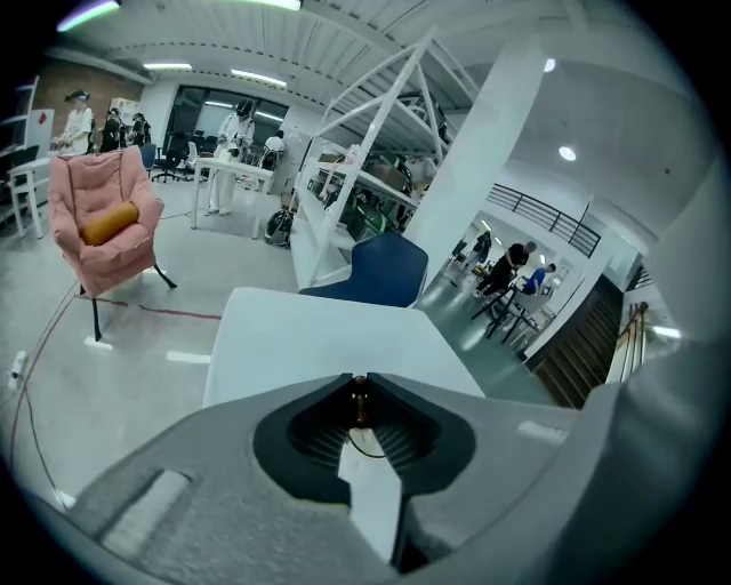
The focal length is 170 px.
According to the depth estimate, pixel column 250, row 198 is 3.10m from the camera.
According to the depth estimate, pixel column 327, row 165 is 1.10m from the camera.
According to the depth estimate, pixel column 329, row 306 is 0.44m from the camera.
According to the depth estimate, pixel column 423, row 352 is 0.46m from the camera.
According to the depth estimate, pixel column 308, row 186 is 2.21m from the camera.
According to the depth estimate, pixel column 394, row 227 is 1.23m from the camera.
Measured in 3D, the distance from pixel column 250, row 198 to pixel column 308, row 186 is 1.96m.
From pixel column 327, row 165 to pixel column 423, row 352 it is 1.35m.
